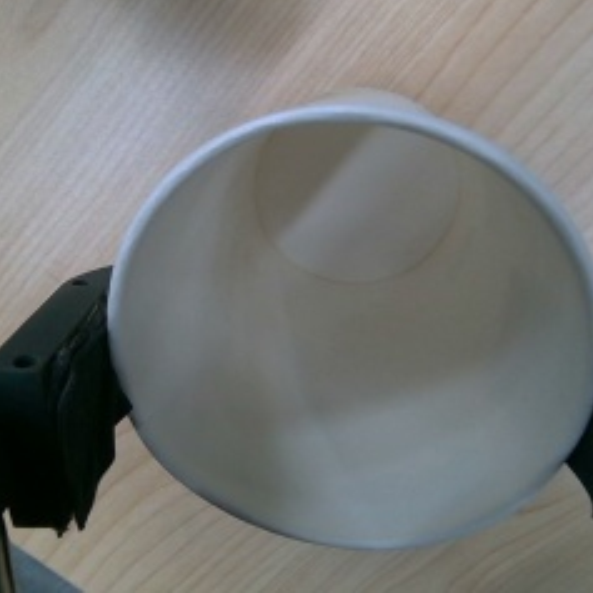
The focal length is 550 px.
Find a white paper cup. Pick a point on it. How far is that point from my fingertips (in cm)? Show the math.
Where the fingertips would meet: at (313, 302), depth ≈ 11.2 cm
White paper cup: at (359, 316), depth ≈ 15.1 cm
Forward = object depth − fingertip depth = 15.1 − 11.2 = 3.9 cm
Right of the fingertips ≈ 1.6 cm
Down from the fingertips ≈ 0.5 cm
Total distance = √(forward² + right² + down²) = √(3.9² + 1.6² + 0.5²) = 4.2 cm
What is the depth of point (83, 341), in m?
0.08
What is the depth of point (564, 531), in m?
0.19
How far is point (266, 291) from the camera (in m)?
0.15
